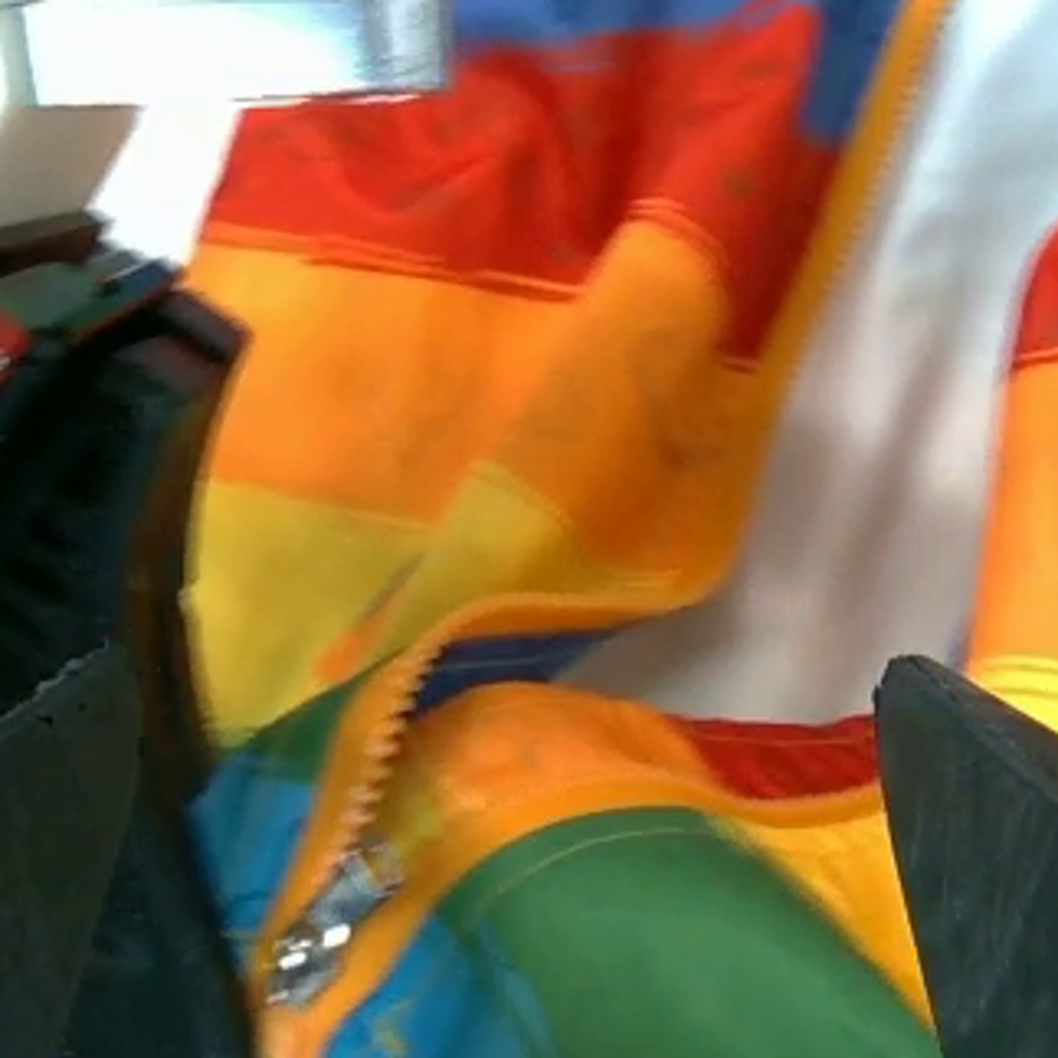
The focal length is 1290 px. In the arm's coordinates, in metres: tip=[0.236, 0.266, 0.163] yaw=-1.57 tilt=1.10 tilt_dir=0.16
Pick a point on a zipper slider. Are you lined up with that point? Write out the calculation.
Zipper slider: pixel (316, 938)
Spot straight below the gripper: (656, 715)
Error right in the picture ~ -0.041 m
Error up in the picture ~ -0.034 m
Picture right, in the arm's axes = (cos(yaw), sin(yaw)) = (cos(-1.57), sin(-1.57)) = (0.001, -1.000)
Picture up, in the arm's axes = (-sin(yaw), cos(yaw)) = (1.000, 0.001)
Move = error right * picture right + error up * picture up = -0.041 * (0.001, -1.000) + (-0.034) * (1.000, 0.001) = (-0.034, 0.041) m
Goal = tip + move = (0.236, 0.266) + (-0.034, 0.041) = (0.202, 0.307) m
Distance to move = sqrt((-0.034)**2 + 0.041**2) = 0.053 m
Lined up (within 0.02 m)? 0.053 >= 0.02, so no
